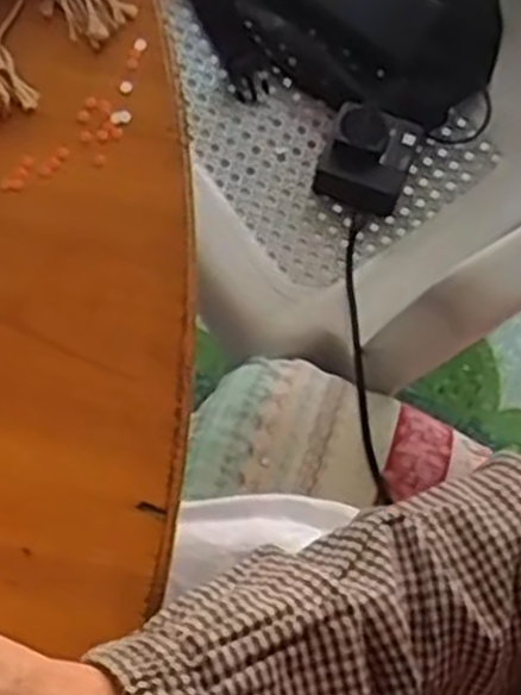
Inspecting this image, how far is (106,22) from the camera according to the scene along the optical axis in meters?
0.427

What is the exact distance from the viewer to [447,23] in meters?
0.858

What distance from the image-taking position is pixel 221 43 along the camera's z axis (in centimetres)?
85.2

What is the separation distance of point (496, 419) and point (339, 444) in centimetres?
57.2

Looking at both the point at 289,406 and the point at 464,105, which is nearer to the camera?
the point at 289,406

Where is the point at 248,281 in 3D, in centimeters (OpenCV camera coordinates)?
(-1.1, -5.2, 76.4)

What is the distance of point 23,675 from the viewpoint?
263 millimetres

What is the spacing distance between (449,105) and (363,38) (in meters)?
0.101

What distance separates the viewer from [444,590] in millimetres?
327

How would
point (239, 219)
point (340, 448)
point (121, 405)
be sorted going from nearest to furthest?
point (121, 405) → point (340, 448) → point (239, 219)

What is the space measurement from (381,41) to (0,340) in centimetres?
61.6

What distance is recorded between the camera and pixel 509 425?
1.176 m

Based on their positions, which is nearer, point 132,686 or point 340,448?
point 132,686

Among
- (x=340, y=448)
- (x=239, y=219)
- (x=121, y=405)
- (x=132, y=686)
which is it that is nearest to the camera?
(x=132, y=686)

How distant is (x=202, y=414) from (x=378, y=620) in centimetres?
39.6

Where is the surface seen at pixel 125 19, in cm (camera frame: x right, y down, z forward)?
(-6.0, -14.4, 42.8)

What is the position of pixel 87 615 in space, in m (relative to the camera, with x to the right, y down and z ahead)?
(-0.067, 0.104, 0.351)

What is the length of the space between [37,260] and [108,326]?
4.3 cm

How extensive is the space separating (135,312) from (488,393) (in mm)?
862

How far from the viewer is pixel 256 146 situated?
2.710ft

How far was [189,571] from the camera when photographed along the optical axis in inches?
21.84

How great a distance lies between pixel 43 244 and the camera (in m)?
0.399

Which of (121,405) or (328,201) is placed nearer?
(121,405)
